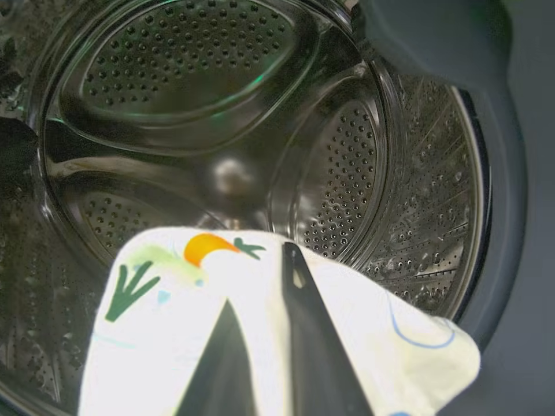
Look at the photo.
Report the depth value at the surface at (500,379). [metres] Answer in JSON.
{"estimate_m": 0.140}
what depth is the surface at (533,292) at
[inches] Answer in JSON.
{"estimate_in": 4.9}
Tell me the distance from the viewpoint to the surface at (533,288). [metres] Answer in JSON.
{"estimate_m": 0.125}
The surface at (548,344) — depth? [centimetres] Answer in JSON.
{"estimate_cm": 11.9}
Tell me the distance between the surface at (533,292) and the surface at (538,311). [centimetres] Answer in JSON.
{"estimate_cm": 0.9}
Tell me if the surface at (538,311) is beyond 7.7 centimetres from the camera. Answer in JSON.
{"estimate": true}
